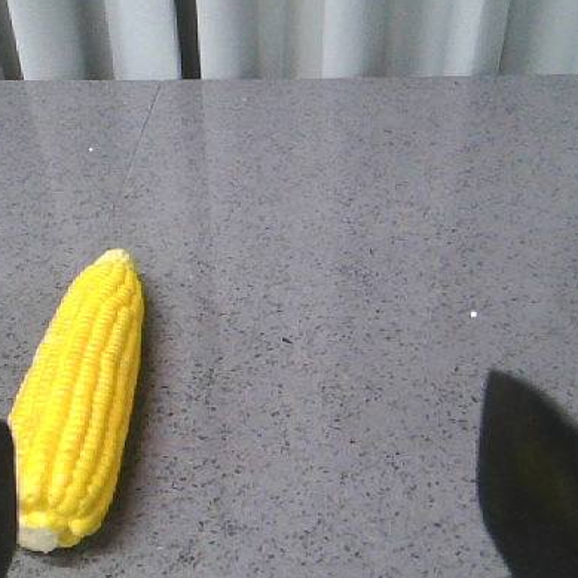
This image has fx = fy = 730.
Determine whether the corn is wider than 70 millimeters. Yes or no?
No.
